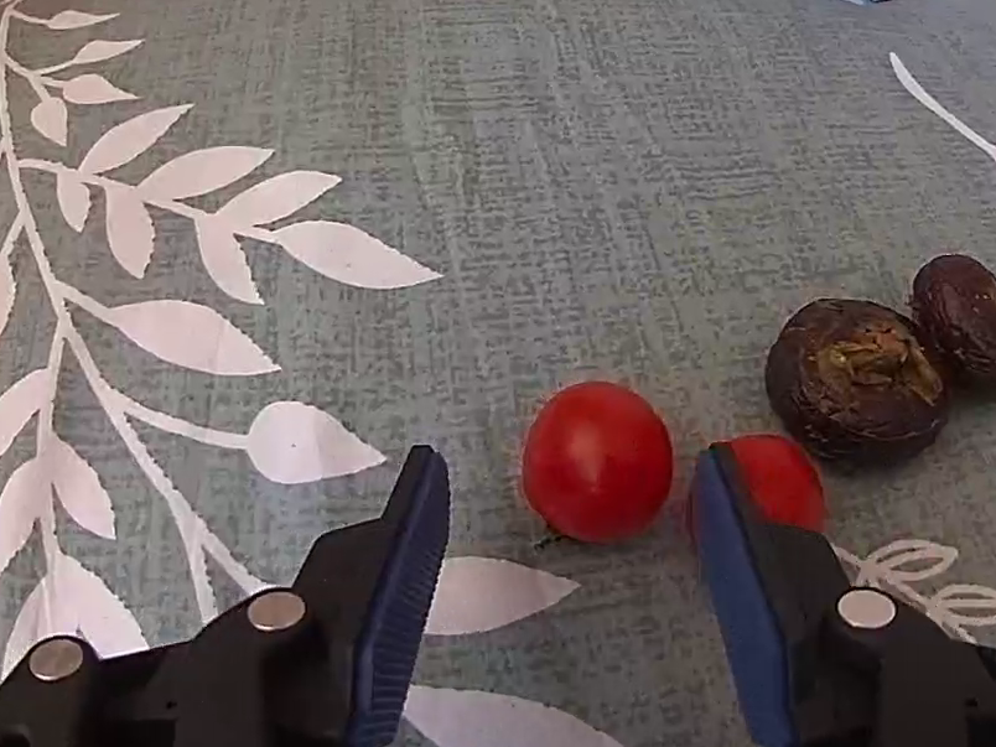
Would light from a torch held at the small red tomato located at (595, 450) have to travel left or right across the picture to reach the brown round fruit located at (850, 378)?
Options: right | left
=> right
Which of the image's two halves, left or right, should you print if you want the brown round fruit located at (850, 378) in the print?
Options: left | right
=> right
